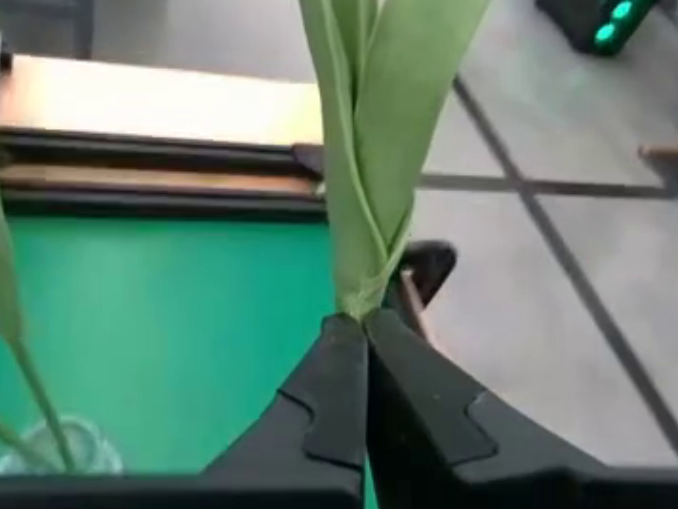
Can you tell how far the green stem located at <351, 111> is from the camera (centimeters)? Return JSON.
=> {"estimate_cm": 11}
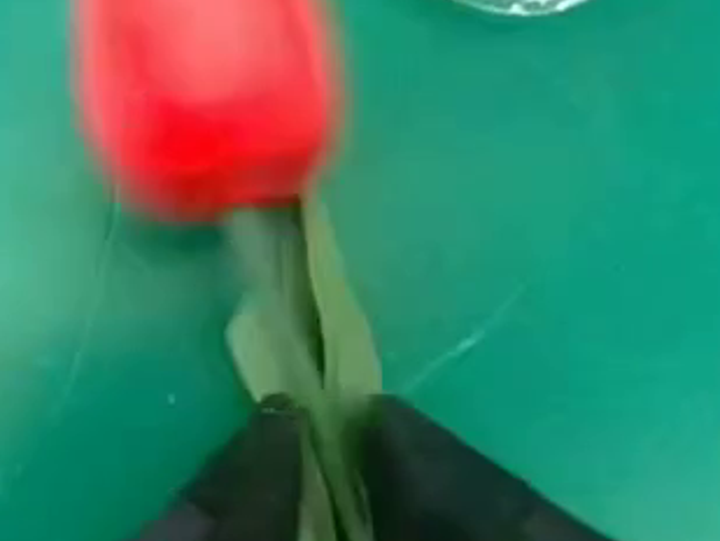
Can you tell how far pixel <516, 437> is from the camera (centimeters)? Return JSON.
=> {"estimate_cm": 13}
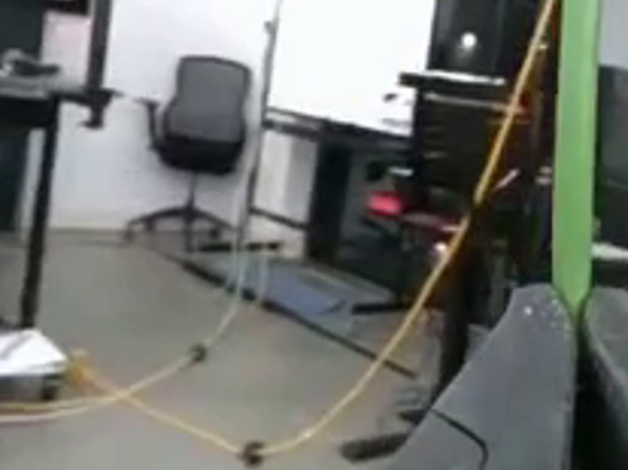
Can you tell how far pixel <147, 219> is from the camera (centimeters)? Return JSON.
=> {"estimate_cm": 535}
